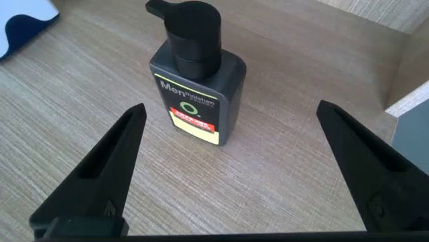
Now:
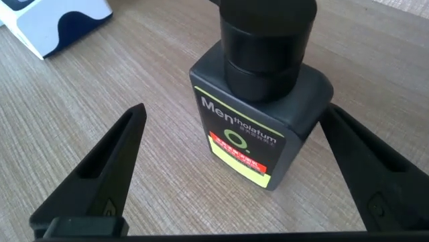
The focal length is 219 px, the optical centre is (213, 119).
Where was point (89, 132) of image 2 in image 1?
[63, 126]
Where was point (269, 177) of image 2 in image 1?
[217, 133]
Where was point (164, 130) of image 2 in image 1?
hidden
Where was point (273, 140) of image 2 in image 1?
[212, 103]
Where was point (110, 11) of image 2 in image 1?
[57, 12]
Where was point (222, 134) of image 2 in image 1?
[179, 107]
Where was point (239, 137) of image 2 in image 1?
[191, 106]
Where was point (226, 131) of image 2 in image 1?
[181, 103]
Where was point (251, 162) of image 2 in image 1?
[203, 124]
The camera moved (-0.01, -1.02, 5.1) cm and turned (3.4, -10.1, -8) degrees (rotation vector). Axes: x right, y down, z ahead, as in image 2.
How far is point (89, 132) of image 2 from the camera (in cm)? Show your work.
Match in image 1: (63, 126)
Lens distortion: small
Without the rotation = (63, 126) rotated by (-3.4, 10.1, 8) degrees = (113, 121)
Shift in x = 113 - 89 = 24 px
Pixels from centre = 113 - 213 = -100 px
Depth = (focal length * move right - pixels from centre * move ahead) / shift = (219 * (-0.01) - (-100) * 5.1) / 24 = (-2.19 - (-510)) / 24 = 507.81 / 24 = 21.2 cm
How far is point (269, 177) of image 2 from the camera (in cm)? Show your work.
Match in image 1: (217, 133)
Lens distortion: small
Without the rotation = (217, 133) rotated by (-3.4, 10.1, 8) degrees = (253, 150)
Shift in y = 150 - 177 = -27 px
Pixels from centre = 150 - 119 = 31 px
Depth = (focal length * move down - pixels from centre * move ahead) / shift = (219 * (-1.02) - 31 * 5.1) / (-27) = (-223.38 - 158.1) / (-27) = -381.48 / (-27) = 14.1 cm
